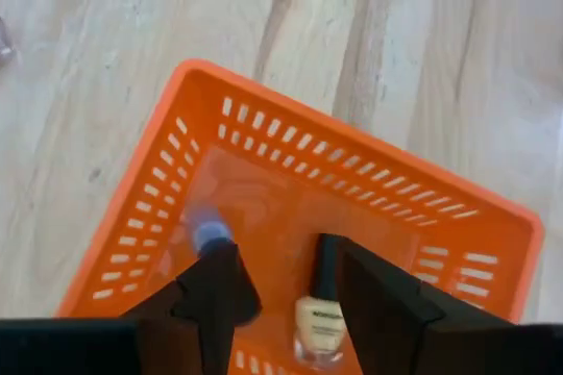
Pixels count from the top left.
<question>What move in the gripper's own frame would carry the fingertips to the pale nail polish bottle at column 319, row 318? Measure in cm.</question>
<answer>It's 2.0 cm to the right, 5.3 cm down and 2.9 cm forward.</answer>
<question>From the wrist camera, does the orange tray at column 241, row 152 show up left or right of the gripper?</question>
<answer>Left!</answer>
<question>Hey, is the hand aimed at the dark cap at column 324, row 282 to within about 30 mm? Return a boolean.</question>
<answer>false</answer>
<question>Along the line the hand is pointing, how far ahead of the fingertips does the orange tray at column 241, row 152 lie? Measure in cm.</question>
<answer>Looks like 7.1 cm.</answer>
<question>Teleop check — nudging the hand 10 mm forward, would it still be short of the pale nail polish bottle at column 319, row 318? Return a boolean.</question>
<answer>true</answer>
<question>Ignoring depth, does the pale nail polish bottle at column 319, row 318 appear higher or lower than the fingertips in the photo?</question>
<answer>The pale nail polish bottle at column 319, row 318 is lower in the photo.</answer>
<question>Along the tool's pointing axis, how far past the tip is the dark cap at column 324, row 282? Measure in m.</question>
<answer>About 0.038 m.</answer>
